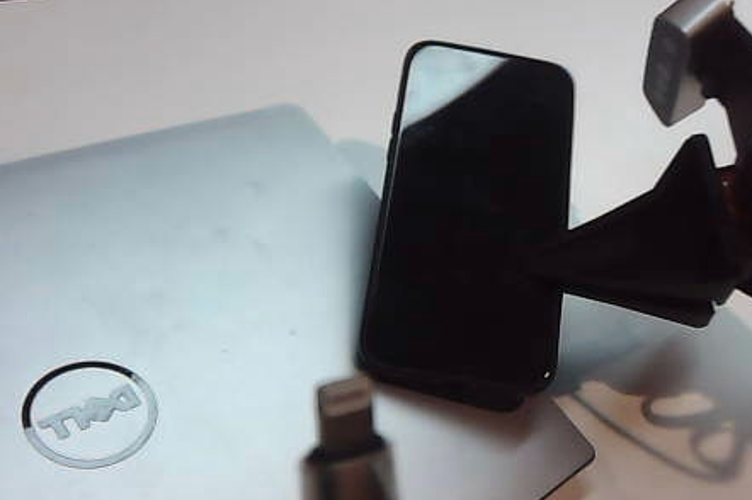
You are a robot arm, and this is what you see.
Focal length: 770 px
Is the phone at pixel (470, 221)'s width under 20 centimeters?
Yes.

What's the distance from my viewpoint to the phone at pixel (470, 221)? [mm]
330 millimeters.

